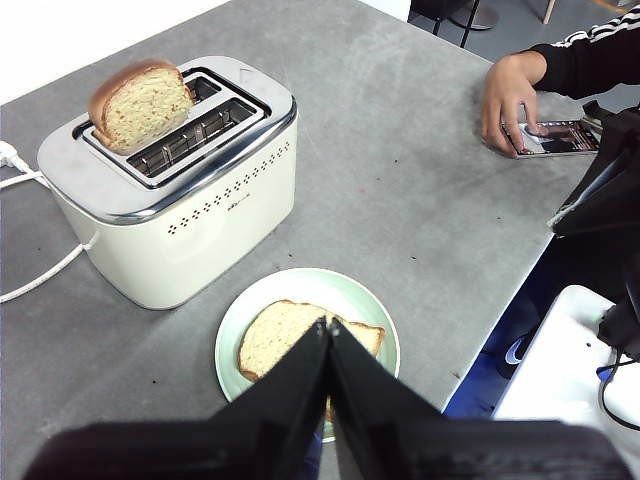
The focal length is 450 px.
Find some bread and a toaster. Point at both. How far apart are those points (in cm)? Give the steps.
Bread: pixel (145, 100), depth ≈ 45.0 cm
Toaster: pixel (165, 215), depth ≈ 40.5 cm
Offset in the image plane ≈ 12.1 cm
Depth offset = 45.0 − 40.5 = 4.5 cm
Straight-line distance = √(offset in the image plane² + depth offset²) = √(12.1² + 4.5²) = 12.9 cm
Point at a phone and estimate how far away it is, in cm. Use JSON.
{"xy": [565, 137], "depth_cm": 78.2}
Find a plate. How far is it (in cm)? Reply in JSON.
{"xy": [327, 289], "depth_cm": 55.5}
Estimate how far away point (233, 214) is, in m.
0.489
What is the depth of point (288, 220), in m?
0.629
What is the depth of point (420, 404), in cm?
8.3
